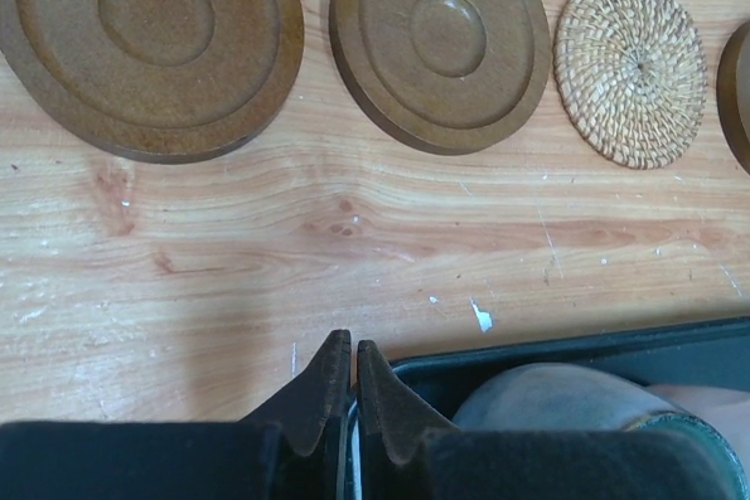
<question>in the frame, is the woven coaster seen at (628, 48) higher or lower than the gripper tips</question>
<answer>Higher.</answer>
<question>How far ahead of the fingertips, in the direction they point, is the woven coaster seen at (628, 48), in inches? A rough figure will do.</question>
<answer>7 in.</answer>
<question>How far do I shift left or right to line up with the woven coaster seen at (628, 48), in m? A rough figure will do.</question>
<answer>Right 0.14 m.</answer>
